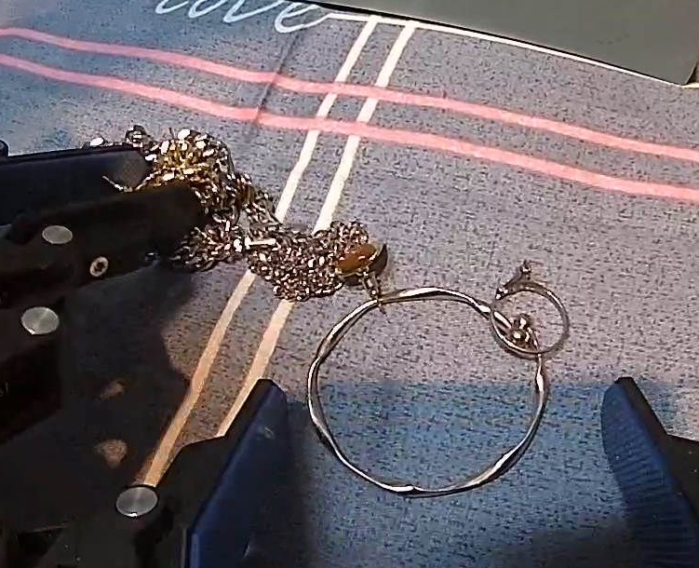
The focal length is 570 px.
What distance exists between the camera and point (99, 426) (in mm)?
141

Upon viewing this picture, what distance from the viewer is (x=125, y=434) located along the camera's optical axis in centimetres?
13.9

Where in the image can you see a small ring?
[532, 325]

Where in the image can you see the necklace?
(362, 262)

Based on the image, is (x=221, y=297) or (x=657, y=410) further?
(x=221, y=297)

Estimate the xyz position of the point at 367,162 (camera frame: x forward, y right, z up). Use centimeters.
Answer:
(15.9, 0.5, 3.4)

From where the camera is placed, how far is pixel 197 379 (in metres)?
0.14

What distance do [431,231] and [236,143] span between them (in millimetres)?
67

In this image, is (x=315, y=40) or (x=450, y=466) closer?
(x=450, y=466)

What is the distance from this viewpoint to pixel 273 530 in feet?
0.41

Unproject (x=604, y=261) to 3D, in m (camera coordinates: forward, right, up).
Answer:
(0.134, 0.064, 0.005)

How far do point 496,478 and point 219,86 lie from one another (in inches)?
5.64

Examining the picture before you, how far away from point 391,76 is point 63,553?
152 millimetres

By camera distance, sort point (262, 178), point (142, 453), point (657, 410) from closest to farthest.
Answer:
point (657, 410) < point (142, 453) < point (262, 178)

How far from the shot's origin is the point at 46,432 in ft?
0.47

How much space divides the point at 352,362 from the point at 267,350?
22mm

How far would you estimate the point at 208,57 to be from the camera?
18.1cm

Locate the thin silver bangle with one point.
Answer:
(430, 390)

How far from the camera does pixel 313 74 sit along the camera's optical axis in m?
0.17

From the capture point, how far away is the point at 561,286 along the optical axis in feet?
0.44
